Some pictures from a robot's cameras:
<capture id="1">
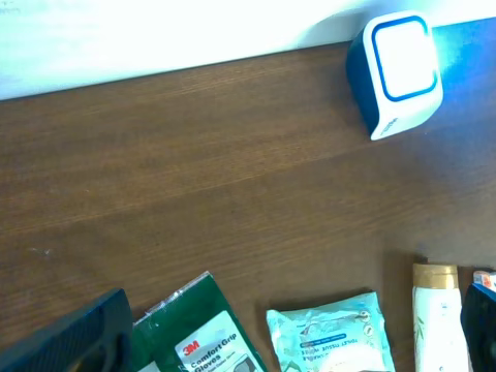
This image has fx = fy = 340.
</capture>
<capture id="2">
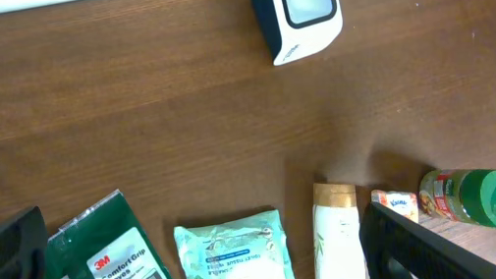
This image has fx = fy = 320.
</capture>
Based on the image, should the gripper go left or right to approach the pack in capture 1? right
